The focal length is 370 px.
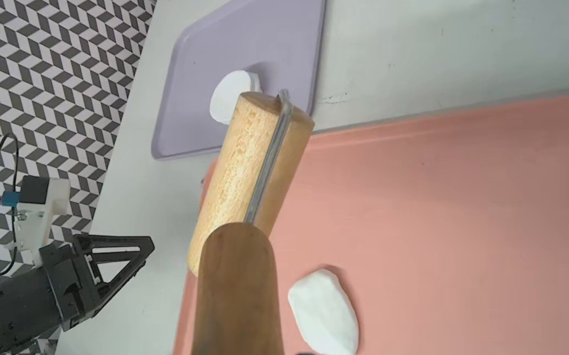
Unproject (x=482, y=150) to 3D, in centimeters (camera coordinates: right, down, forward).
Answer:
(13.0, -1.9, 28.4)

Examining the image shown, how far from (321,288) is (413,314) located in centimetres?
6.8

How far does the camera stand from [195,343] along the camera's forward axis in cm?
8.9

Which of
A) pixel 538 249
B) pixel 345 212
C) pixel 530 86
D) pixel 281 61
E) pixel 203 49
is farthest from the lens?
pixel 203 49

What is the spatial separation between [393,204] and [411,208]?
0.013 m

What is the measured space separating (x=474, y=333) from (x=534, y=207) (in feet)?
0.263

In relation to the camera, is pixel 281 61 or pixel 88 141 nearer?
pixel 281 61

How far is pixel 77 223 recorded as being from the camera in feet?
2.235

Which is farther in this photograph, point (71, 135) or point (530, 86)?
point (71, 135)

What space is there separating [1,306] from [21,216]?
97mm

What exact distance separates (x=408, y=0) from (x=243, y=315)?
0.340m

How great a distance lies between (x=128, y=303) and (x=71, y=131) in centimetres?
38.2

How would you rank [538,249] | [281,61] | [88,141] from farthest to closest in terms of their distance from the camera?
[88,141] > [281,61] > [538,249]

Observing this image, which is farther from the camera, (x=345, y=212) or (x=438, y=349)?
(x=345, y=212)

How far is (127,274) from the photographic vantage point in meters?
0.346

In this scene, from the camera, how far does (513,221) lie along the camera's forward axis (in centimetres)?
26.3

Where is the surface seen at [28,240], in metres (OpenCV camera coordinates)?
(-0.255, 0.060, 0.327)

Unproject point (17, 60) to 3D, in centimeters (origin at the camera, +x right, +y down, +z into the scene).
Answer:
(-49.4, -20.3, 58.8)

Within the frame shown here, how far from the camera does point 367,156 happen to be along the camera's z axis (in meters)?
0.332

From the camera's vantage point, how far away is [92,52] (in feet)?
2.279

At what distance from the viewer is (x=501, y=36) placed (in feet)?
0.982

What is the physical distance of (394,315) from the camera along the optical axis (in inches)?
11.22

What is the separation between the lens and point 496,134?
28.1 cm
